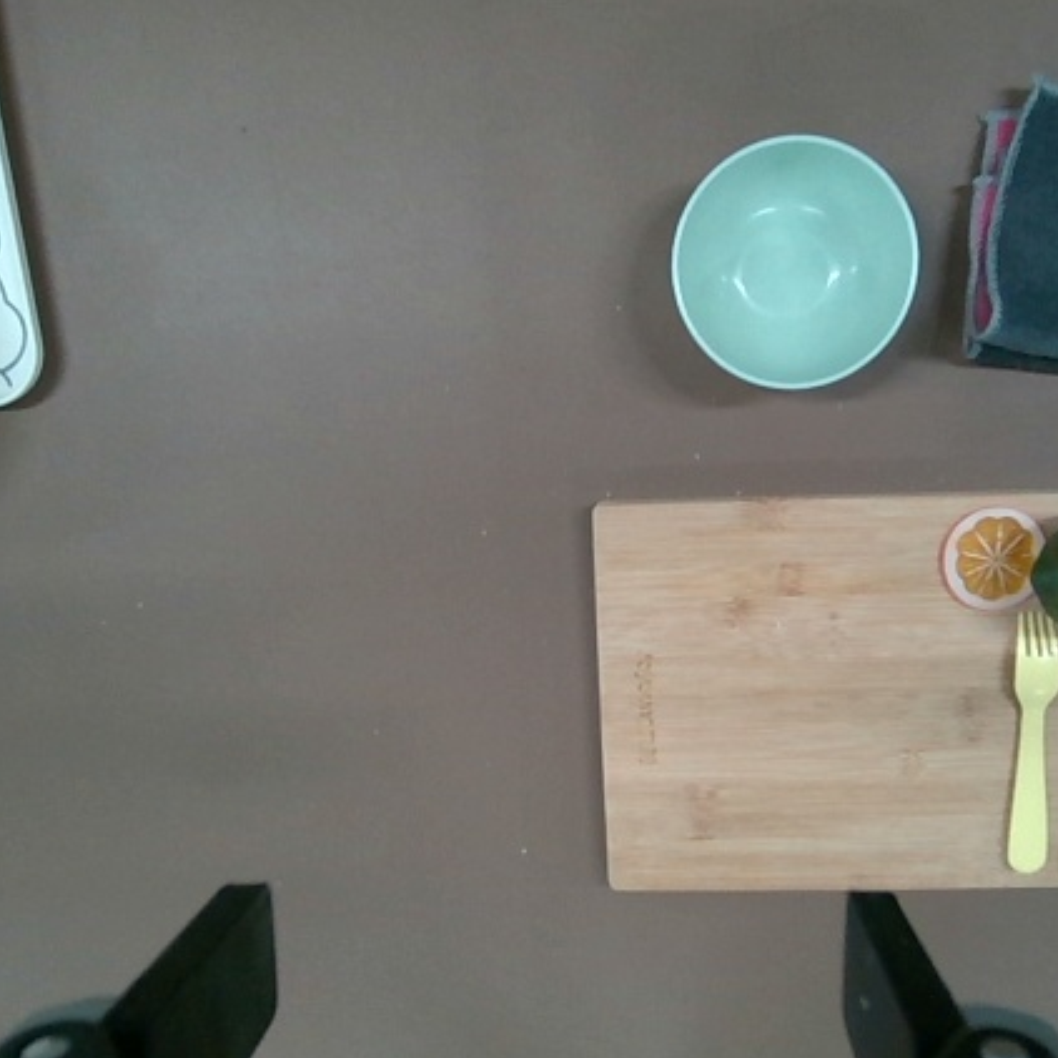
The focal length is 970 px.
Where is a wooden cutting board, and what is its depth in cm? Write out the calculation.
Pixel: (808, 708)
Opposite edges: (893, 497), (899, 888)
Size in pixels = √((899 - 893)² + (888 - 497)²) = 391 px
True size ≈ 23.9 cm
Depth = focal length × true size / size in pixels = 970 × 23.9 / 391 = 59.3 cm
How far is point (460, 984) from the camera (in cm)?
62.8
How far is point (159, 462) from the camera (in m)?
0.569
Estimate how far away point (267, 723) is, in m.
0.598
